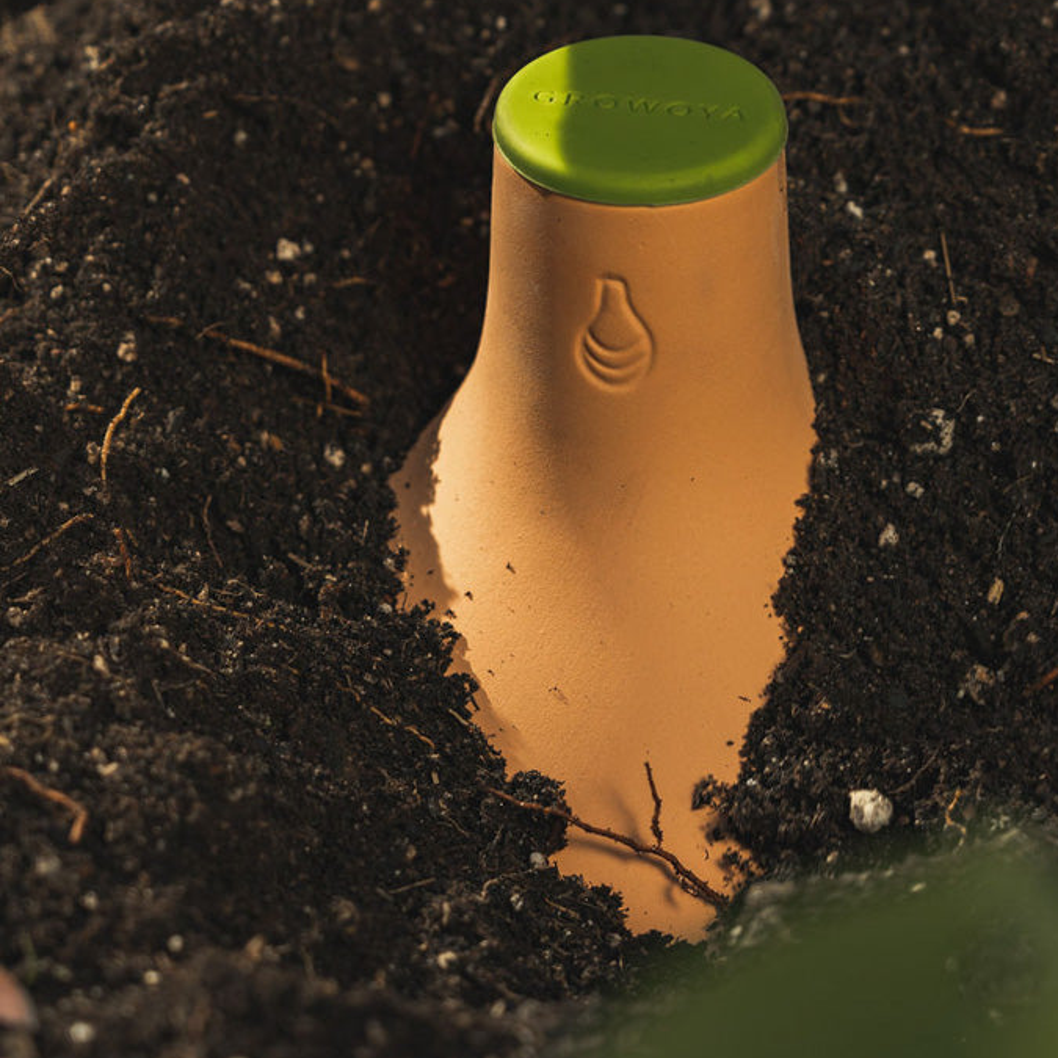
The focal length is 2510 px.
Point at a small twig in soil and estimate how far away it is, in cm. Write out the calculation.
Location: (626, 844)
Endpoints: (491, 789), (728, 897)
Span in the image = sqrt((728 - 491)^2 + (897 - 789)^2) = 260 px
True span: about 5.6 cm
Distance from the camera = focal length * true span / span in the image = 2510 * 5.6 / 260 = 54.1 cm
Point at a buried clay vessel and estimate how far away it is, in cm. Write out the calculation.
Location: (626, 447)
Endpoints: (632, 922), (638, 36)
Span in the image = sqrt((638 - 632)^2 + (922 - 36)^2) = 886 px
True span: about 19.7 cm
Distance from the camera = focal length * true span / span in the image = 2510 * 19.7 / 886 = 55.8 cm
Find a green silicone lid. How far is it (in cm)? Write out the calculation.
Location: (638, 119)
Endpoints: (494, 119), (787, 119)
Span in the image = 787 - 494 = 293 px
True span: about 6.3 cm
Distance from the camera = focal length * true span / span in the image = 2510 * 6.3 / 293 = 54.0 cm
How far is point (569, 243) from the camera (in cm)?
53.4
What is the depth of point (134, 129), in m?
0.653
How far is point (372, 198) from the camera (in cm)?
66.6
